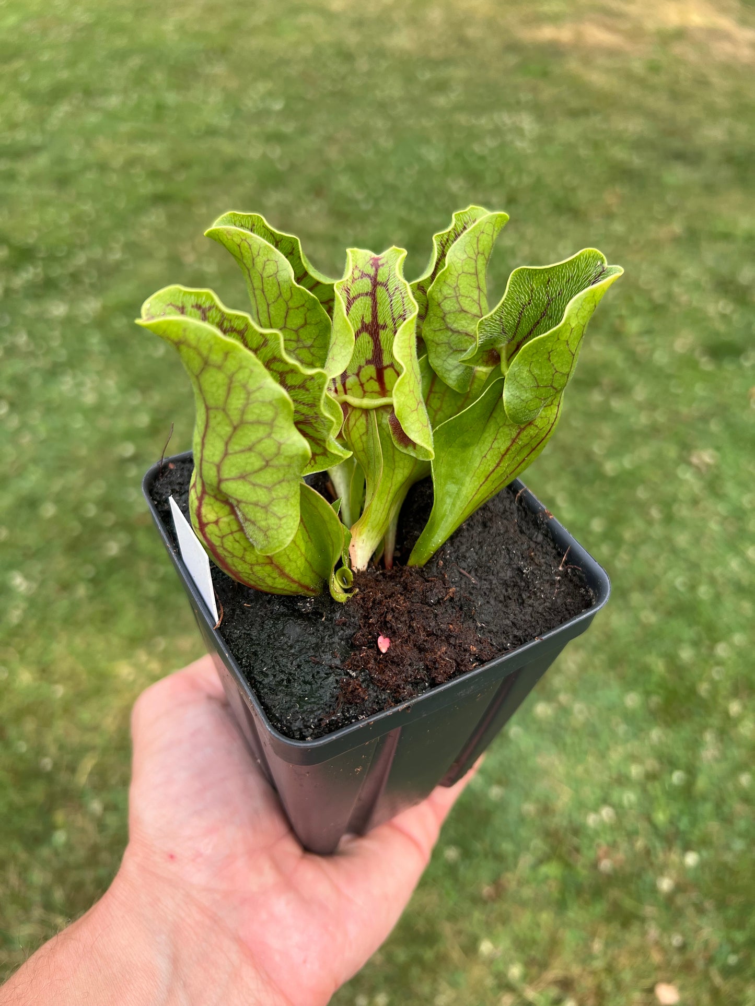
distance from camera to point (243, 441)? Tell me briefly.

Close to 16.1 cm.

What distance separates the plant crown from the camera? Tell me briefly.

About 19.5 cm.

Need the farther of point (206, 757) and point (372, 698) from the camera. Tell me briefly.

Probably point (206, 757).

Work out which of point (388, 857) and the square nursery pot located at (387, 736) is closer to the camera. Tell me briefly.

Closer: the square nursery pot located at (387, 736)

